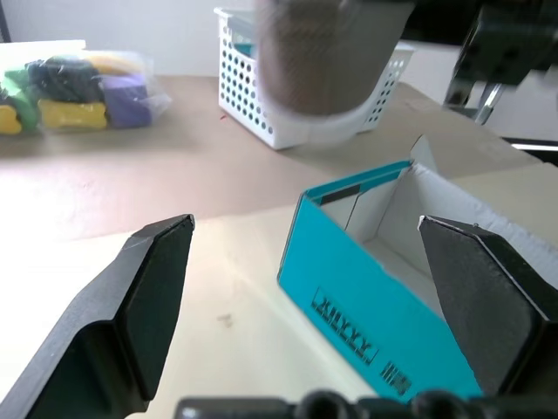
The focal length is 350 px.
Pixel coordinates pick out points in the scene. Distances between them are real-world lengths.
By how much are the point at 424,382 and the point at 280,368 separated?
8.2 cm

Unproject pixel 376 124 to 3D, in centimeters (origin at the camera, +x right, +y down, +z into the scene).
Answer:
(15.8, -14.2, 55.6)

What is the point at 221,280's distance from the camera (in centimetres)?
25.6

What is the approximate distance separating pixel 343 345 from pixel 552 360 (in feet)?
0.570

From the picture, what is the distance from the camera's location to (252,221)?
0.319 m

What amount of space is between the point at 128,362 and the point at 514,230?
261 millimetres

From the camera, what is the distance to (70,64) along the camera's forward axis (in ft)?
1.162

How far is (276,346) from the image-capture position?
0.222 meters

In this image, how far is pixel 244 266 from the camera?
27.0 cm

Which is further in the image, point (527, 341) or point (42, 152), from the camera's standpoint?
point (42, 152)

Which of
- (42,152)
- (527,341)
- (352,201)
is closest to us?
(527,341)

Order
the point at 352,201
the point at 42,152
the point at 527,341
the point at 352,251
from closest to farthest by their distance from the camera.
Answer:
the point at 527,341
the point at 352,251
the point at 352,201
the point at 42,152

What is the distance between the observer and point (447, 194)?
266 millimetres

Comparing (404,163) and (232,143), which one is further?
(232,143)

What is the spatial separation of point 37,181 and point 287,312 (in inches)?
10.29

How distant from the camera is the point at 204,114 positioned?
0.496 m

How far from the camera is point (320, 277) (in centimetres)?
22.1

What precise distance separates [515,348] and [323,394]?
3.8 centimetres

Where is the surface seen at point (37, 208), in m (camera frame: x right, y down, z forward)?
(-0.205, -0.003, 0.288)

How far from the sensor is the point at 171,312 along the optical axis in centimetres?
8.2

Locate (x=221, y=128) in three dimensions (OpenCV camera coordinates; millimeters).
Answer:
(-79, -113, 470)

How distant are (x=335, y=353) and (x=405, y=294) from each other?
79 mm

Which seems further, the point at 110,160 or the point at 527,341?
the point at 110,160
